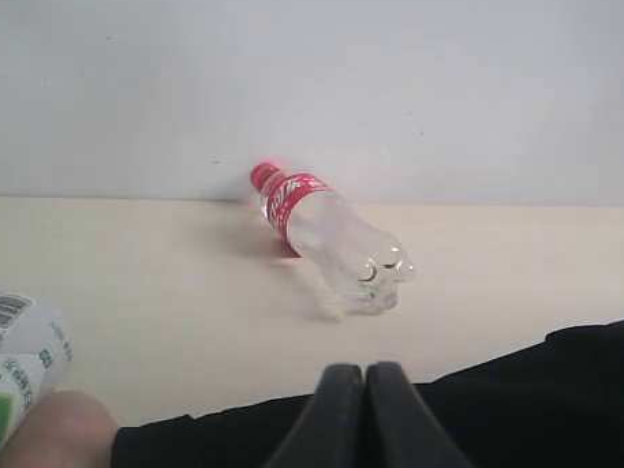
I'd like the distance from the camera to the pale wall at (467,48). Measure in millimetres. ~622 millimetres
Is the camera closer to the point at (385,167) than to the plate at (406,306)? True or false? plate not found
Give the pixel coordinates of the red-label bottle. (324,232)
